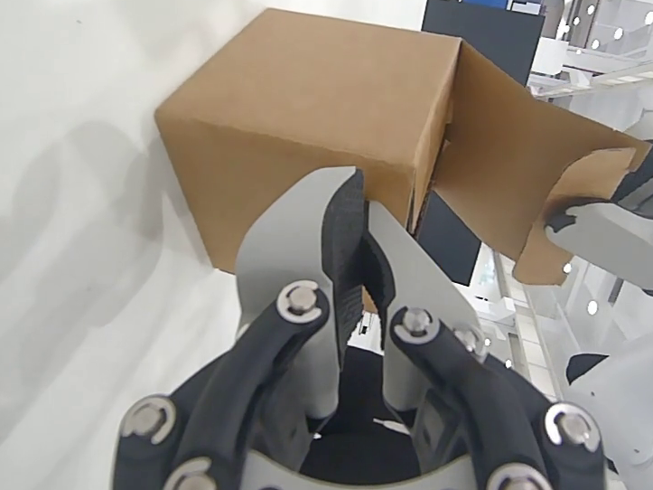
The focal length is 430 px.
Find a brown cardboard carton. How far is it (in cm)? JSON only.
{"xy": [297, 95], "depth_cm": 13.8}
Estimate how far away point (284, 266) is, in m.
0.10
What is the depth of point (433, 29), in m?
1.10
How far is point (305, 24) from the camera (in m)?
0.17
